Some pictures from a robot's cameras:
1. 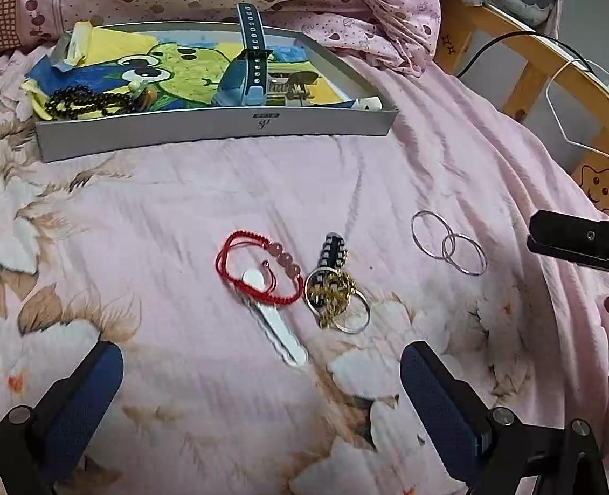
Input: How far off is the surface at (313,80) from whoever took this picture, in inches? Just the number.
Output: 12
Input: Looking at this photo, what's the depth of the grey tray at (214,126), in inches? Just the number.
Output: 9
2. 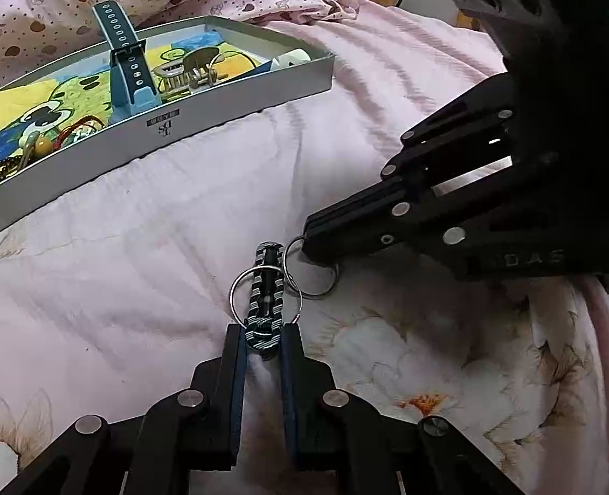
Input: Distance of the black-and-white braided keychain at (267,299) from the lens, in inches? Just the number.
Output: 5
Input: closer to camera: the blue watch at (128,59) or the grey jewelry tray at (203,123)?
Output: blue watch
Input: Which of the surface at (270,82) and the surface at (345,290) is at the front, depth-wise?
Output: surface at (345,290)
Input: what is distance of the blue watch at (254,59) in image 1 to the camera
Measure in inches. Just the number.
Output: 9
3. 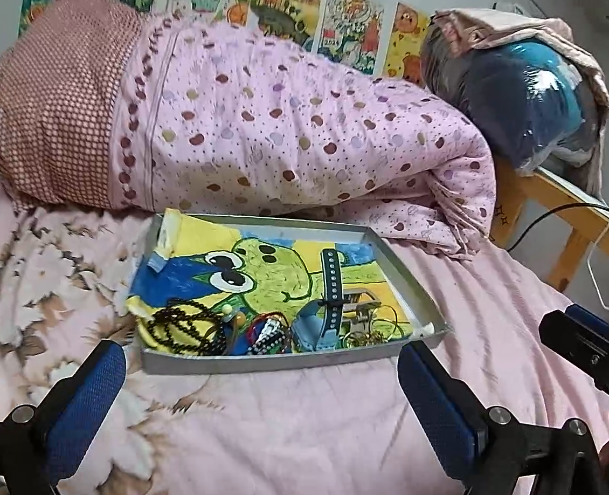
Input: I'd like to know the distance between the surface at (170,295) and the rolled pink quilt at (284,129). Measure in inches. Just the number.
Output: 11
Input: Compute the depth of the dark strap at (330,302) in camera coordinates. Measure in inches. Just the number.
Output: 12
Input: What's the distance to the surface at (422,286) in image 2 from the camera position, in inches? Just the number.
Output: 6
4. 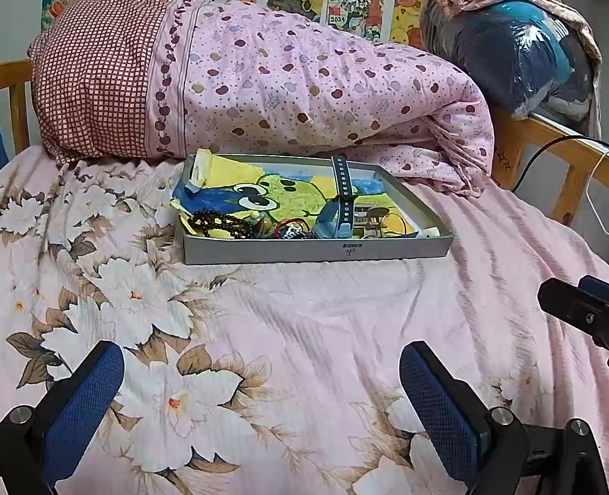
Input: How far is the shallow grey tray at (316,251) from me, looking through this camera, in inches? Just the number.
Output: 14
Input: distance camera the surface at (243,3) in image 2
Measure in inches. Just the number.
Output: 15
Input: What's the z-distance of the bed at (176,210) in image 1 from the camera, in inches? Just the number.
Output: 7
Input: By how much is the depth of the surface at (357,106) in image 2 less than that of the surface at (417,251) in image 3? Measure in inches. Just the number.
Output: 13
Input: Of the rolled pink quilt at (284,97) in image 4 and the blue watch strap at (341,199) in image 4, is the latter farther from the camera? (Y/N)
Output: N
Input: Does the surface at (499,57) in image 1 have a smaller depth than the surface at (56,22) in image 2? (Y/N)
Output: N
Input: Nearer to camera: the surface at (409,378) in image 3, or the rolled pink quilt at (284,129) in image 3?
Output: surface at (409,378) in image 3
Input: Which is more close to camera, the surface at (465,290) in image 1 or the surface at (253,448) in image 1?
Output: surface at (253,448) in image 1
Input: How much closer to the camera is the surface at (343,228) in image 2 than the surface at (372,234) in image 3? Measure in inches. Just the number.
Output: 16
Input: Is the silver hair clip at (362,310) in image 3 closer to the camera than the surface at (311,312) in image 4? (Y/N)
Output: N
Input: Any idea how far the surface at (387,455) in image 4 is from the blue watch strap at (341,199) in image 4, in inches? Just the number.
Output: 10
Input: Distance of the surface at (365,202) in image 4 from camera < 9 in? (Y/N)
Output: N
